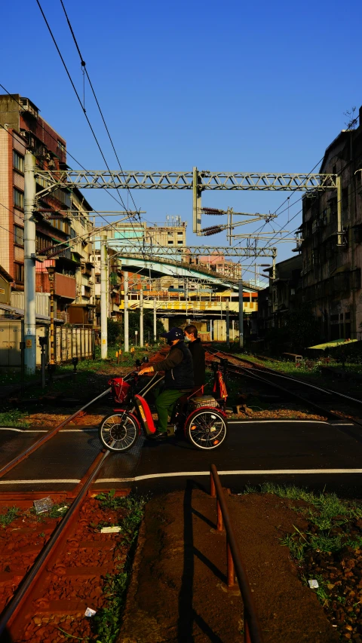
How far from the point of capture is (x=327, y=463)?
8.58 m

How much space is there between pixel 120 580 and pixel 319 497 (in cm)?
280

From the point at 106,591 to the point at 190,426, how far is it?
4.98m

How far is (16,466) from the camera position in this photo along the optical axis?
8719 mm

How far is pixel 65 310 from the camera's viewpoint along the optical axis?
6838 cm

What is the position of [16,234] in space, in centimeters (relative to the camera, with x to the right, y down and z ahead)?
(-1439, -761, 5366)

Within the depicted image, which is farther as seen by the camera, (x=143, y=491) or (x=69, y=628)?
(x=143, y=491)

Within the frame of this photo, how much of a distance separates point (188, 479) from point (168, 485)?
0.34 metres

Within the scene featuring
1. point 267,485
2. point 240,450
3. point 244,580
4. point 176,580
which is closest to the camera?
point 244,580

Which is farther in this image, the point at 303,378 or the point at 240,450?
the point at 303,378

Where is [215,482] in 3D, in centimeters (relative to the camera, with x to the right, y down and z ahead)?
(31, 145, 549)

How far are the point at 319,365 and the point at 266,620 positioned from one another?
29.0 metres

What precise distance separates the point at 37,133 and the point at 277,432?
2195 inches

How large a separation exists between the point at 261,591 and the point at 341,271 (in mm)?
40587

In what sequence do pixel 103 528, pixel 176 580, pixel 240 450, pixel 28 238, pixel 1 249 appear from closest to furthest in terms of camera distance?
pixel 176 580 < pixel 103 528 < pixel 240 450 < pixel 28 238 < pixel 1 249

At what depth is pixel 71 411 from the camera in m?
15.3

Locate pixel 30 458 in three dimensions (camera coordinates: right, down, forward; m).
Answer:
(-2.28, 2.08, 9.27)

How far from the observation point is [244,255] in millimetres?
48375

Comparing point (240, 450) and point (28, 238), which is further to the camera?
point (28, 238)

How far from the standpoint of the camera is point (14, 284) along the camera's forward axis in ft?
171

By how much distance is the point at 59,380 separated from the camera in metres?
25.0

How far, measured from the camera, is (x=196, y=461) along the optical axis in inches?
348

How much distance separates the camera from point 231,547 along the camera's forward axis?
391 centimetres
